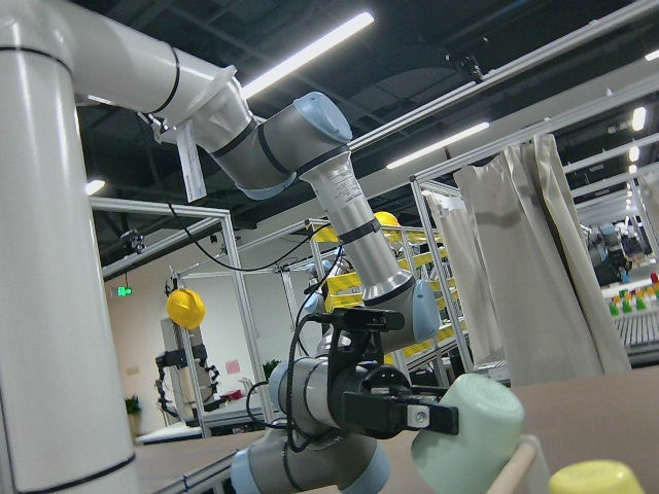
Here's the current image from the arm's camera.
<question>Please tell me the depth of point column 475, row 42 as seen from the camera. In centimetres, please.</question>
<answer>About 142.2 centimetres.</answer>
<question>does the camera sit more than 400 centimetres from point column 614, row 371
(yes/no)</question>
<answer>No</answer>
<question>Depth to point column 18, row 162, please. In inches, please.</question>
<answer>Estimated at 22.0 inches.</answer>
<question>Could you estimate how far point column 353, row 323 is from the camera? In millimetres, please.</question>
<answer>I'd estimate 513 millimetres.</answer>
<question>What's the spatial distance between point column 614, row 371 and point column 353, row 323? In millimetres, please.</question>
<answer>I'd say 1576 millimetres.</answer>
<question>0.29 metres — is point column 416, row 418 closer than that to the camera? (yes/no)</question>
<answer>No</answer>
